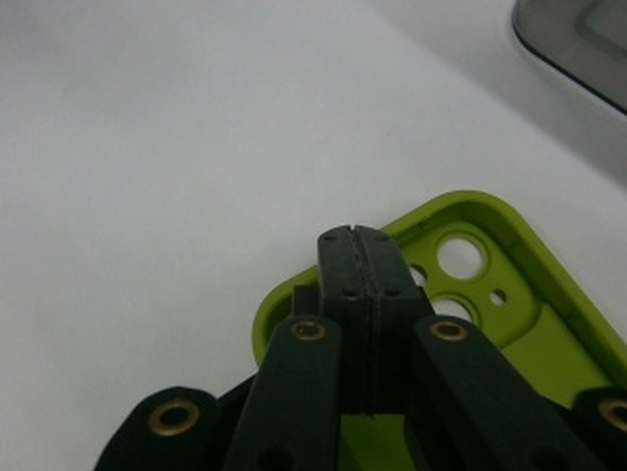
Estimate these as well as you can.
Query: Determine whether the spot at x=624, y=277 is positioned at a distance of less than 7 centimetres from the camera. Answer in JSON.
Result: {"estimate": false}
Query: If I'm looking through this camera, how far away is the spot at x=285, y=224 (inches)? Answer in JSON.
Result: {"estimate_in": 5}
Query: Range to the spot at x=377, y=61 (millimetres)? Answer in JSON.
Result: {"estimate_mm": 148}
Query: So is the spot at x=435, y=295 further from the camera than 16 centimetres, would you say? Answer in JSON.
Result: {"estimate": false}
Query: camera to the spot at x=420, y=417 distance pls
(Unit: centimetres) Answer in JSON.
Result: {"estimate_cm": 7}
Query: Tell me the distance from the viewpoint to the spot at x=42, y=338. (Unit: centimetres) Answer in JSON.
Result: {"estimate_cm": 12}
